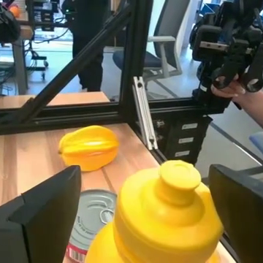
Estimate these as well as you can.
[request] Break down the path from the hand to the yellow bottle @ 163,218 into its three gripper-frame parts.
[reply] Right by 5 mm, down by 8 mm and back by 20 mm
